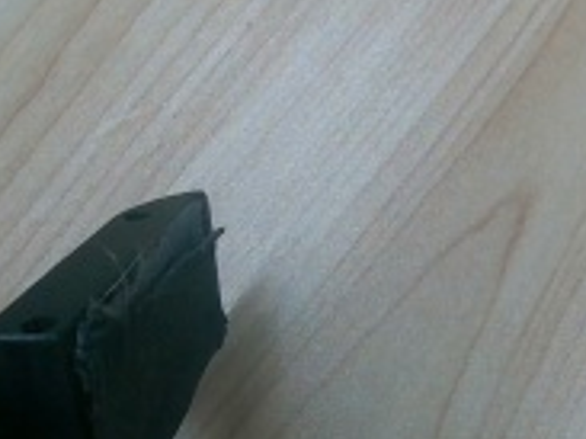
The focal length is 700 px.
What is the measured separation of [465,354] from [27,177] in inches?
3.00

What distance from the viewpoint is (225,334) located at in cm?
10.5

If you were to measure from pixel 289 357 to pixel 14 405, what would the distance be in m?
0.042

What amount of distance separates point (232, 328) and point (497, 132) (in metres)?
0.053

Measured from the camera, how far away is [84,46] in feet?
0.442

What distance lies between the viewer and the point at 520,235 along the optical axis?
10.3 cm

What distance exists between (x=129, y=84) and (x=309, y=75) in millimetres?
31

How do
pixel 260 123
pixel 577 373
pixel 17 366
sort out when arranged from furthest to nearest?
pixel 260 123, pixel 577 373, pixel 17 366

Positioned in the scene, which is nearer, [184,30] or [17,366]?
[17,366]

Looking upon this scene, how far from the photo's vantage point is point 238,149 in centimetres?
11.9

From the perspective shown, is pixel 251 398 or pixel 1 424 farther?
pixel 251 398

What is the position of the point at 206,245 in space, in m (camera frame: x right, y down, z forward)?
(-0.010, 0.003, 0.092)

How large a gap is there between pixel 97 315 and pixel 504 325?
0.056m

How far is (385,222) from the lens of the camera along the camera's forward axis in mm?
108

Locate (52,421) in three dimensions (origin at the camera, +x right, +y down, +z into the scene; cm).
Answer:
(-2.1, 1.8, 6.7)

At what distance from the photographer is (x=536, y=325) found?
0.317ft

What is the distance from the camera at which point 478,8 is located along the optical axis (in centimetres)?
12.5

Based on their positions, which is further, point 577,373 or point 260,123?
point 260,123

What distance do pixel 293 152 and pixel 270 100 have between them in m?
0.011

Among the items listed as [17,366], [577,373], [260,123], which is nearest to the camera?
[17,366]

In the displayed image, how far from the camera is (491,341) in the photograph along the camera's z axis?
0.317ft

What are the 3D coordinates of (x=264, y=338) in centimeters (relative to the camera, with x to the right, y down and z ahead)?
(-0.4, 1.7, 10.3)

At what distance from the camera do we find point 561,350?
0.309 feet
